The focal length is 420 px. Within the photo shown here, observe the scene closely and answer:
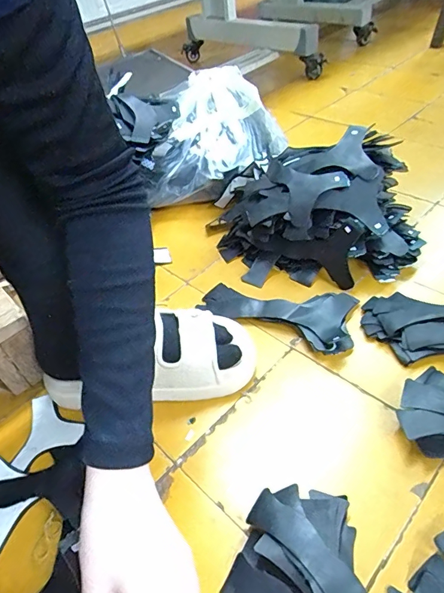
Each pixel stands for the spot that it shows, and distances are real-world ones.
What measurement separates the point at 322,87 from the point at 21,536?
42.89 inches

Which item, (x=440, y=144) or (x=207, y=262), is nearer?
(x=207, y=262)

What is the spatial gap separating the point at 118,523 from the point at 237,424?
20.7 cm

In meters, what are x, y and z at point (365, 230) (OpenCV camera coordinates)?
(0.188, -0.087, 0.552)

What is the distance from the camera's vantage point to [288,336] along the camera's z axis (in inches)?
21.25

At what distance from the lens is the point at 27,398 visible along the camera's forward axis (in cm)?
51.8

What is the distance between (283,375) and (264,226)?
0.219m

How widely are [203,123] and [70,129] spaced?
1.649ft

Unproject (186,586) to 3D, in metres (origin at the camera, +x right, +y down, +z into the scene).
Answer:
(-0.024, 0.197, 0.288)

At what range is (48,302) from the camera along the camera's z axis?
0.364 meters

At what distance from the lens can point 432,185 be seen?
0.759m

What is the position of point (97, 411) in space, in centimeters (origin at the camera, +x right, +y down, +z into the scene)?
(-8.9, 8.2, 30.1)

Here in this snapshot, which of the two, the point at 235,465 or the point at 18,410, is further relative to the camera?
the point at 18,410

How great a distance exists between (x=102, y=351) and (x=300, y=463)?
249mm

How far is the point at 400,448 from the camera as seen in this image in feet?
1.392

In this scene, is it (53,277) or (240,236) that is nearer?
(53,277)

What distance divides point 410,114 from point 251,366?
69.9 cm

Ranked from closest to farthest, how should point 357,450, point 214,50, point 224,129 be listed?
point 357,450 < point 224,129 < point 214,50

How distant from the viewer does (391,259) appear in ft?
1.880

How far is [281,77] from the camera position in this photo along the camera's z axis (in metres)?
1.142

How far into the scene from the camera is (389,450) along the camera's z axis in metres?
0.426

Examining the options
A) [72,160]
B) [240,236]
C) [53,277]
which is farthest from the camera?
[240,236]

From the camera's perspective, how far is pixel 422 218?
645mm
